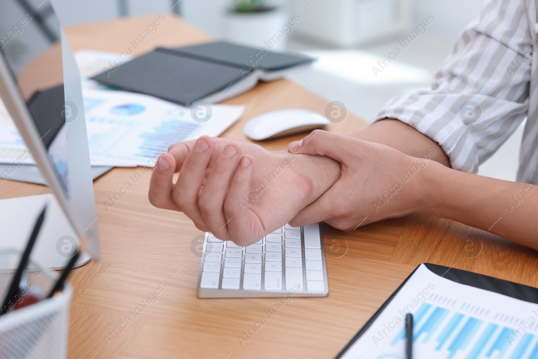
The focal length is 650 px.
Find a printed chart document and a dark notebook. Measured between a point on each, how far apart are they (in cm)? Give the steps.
Printed chart document: at (144, 126), depth ≈ 88.7 cm
Dark notebook: at (199, 72), depth ≈ 102.3 cm
Offset in the image plane ≈ 11.3 cm
Depth offset = 102.3 - 88.7 = 13.6 cm
Distance = √(offset in the image plane² + depth offset²) = √(11.3² + 13.6²) = 17.7 cm
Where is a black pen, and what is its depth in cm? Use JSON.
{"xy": [67, 271], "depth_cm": 49.2}
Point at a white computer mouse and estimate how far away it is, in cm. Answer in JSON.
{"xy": [283, 123], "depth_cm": 86.9}
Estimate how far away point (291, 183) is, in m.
0.672
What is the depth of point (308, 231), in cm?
68.4
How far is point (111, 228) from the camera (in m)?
0.694
